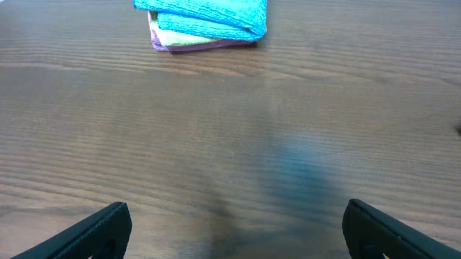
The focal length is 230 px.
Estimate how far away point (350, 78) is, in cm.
28.9
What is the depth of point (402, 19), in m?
0.361
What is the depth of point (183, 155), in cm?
23.4
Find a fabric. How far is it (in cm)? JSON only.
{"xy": [225, 19], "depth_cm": 27.8}
